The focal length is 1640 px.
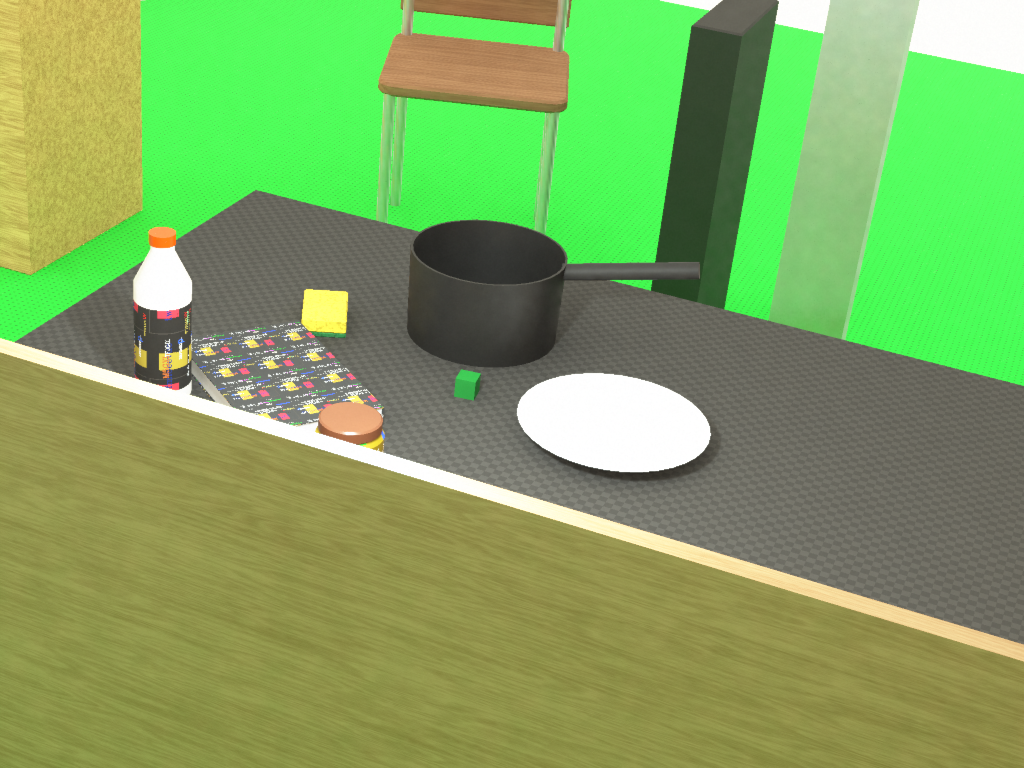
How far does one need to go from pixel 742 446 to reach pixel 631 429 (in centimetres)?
13.3

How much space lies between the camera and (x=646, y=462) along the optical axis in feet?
6.117

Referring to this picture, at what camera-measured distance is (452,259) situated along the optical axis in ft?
7.137

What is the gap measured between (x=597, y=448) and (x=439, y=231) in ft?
1.369

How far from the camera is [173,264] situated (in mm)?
1831

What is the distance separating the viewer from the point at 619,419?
1958mm

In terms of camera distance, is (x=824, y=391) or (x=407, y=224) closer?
(x=824, y=391)

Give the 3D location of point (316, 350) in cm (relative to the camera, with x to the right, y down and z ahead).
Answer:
(-23.8, -4.1, 199.5)

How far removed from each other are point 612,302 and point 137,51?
2065mm

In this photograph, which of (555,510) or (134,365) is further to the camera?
(134,365)

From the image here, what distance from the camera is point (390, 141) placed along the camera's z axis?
3821 mm

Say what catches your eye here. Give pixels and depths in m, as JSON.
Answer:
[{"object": "plate", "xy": [613, 422], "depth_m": 1.950}, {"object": "pot", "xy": [496, 310], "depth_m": 2.009}]

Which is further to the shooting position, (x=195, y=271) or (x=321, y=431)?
(x=195, y=271)

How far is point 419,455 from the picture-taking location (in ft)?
6.065

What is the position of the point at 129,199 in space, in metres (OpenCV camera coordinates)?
(-0.944, -0.455, 4.045)

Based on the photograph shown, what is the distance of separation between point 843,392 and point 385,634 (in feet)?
3.063

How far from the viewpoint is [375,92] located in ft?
16.660

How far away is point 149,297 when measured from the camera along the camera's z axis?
1.829m
